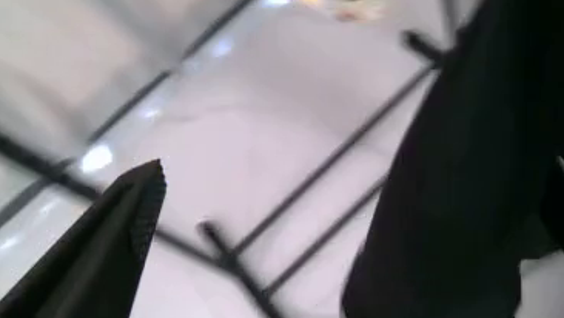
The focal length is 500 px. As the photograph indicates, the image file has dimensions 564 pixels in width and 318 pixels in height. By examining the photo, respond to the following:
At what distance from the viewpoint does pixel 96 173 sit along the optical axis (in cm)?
157.0

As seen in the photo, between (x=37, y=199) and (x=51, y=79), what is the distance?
0.387m

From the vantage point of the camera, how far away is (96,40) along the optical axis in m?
1.482

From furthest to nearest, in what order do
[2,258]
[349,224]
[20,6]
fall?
[2,258] > [20,6] > [349,224]

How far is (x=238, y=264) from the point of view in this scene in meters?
1.203

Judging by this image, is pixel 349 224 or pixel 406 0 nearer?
pixel 349 224

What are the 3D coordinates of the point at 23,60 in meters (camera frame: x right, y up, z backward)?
(-0.688, 0.260, -1.402)

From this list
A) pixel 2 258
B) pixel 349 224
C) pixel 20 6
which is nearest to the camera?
pixel 349 224

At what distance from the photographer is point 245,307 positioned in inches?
45.62

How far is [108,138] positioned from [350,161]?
31.75 inches

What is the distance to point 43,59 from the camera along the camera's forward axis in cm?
143.0

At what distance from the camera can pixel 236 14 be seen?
1629 mm

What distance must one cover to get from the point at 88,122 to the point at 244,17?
23.03 inches

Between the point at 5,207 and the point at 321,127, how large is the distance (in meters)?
1.019

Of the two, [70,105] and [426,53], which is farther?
[70,105]

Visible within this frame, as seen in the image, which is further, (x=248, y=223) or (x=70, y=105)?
(x=70, y=105)

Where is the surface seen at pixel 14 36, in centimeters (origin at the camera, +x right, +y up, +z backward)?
(-68.5, 31.4, -135.2)

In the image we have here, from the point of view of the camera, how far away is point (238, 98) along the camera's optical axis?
1487 millimetres

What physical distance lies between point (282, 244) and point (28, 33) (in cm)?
86.6

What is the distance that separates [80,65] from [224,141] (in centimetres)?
47.7

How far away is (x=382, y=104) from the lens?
127.8cm

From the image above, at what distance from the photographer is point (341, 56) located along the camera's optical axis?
4.623 ft

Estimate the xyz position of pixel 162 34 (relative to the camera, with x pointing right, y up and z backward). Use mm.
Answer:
(-350, 367, -1541)
